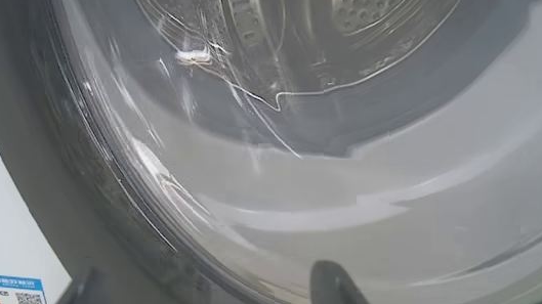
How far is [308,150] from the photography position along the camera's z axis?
40.5cm

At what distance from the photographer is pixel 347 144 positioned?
0.407m

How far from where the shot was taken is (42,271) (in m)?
0.445

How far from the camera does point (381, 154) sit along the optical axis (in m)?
0.406

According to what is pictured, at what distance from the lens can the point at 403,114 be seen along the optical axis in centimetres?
40.6

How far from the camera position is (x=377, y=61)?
0.402 metres
